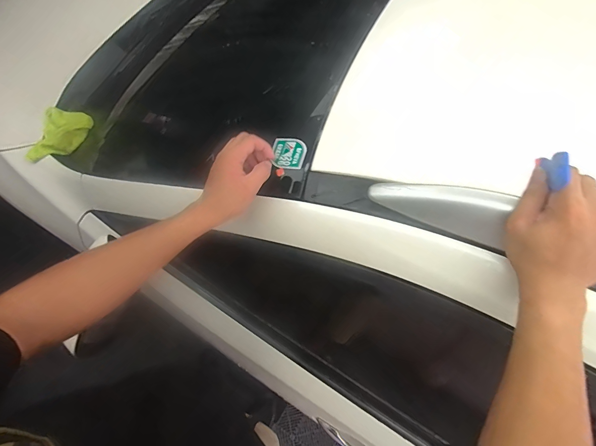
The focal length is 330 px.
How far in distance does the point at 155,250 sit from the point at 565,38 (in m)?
0.969

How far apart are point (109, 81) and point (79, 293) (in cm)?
100.6

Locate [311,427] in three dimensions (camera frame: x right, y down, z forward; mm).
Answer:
(67, 1033, 1660)

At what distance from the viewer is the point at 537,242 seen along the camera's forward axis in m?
0.328

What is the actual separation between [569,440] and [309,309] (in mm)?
719

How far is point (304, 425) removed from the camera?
166.3 centimetres

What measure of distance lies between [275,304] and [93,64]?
40.95 inches

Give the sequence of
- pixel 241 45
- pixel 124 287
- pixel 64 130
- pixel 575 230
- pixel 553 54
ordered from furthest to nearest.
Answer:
pixel 241 45
pixel 64 130
pixel 553 54
pixel 124 287
pixel 575 230

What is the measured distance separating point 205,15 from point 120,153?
34.21 inches

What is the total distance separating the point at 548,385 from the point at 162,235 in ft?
1.448

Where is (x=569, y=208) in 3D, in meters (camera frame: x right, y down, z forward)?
(0.254, -0.014, 0.309)

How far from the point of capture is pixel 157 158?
186.1 centimetres

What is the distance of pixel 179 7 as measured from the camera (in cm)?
118.8

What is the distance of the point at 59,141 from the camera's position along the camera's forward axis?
0.965 meters

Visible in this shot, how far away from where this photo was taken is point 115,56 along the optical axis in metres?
1.143

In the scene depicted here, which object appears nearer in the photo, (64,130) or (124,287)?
(124,287)

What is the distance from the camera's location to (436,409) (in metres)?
0.833

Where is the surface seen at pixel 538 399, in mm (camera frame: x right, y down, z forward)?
(211, 155, 289)

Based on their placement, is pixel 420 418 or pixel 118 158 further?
pixel 118 158

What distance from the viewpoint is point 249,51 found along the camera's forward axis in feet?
5.796

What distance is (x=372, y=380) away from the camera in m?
0.914

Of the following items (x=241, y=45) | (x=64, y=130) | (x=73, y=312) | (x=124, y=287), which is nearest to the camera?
(x=73, y=312)

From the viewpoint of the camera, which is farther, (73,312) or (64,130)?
(64,130)
